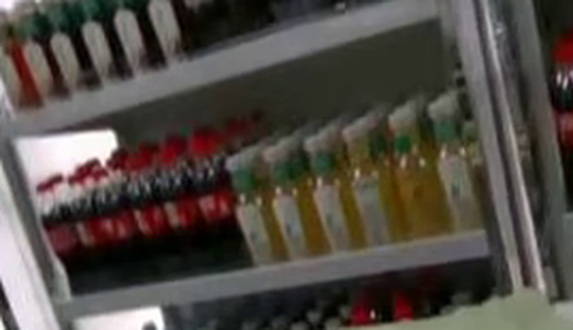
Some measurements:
Input: The spot at pixel x=382, y=167 — depth? In m, please. Number only.
Output: 1.12
Input: The spot at pixel x=418, y=248 — depth? In m, please. Number only.
Output: 1.08
Input: The spot at pixel x=527, y=314 — depth? In m, please. Number only.
Output: 0.46
Input: The spot at pixel x=58, y=205 — depth? In m, please. Number only.
Output: 1.42
Input: The spot at pixel x=18, y=235 — depth? In m, please. Number only.
Output: 2.37
Input: The spot at pixel x=265, y=241 — depth? In m, please. Number only.
Output: 1.22
